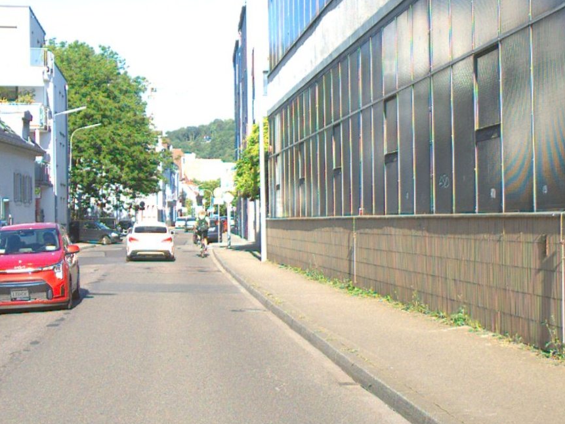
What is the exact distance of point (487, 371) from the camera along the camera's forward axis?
9793 millimetres

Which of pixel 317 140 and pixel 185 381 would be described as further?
pixel 317 140

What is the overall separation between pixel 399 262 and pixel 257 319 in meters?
2.42

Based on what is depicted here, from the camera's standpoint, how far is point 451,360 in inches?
417

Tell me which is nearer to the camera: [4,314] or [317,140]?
[4,314]

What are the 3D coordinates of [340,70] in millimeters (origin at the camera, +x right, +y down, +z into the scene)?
(1208, -2817, 22231)

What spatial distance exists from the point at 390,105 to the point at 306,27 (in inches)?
381

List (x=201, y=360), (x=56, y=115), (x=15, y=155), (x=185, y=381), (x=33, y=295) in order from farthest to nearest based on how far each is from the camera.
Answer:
1. (x=56, y=115)
2. (x=15, y=155)
3. (x=33, y=295)
4. (x=201, y=360)
5. (x=185, y=381)

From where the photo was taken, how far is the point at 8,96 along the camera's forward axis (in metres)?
57.0

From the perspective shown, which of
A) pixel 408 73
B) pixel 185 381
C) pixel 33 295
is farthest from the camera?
pixel 33 295

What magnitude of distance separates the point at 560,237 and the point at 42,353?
5.81 meters

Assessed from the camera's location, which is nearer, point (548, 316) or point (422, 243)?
point (548, 316)

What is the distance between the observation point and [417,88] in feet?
53.4

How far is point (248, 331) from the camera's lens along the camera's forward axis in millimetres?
15128

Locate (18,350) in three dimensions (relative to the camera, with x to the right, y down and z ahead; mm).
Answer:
(-3103, 1548, 12336)

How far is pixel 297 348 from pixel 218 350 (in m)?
0.98

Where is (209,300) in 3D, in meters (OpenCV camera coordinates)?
(-1.45, 1.68, 20.91)

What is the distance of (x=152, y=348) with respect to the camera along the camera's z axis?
12761 mm

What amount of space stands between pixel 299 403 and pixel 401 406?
0.84 meters

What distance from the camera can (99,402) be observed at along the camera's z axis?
8.82 meters

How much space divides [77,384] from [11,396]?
2.71ft

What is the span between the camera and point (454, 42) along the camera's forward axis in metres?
14.2

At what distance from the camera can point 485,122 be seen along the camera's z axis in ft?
42.7
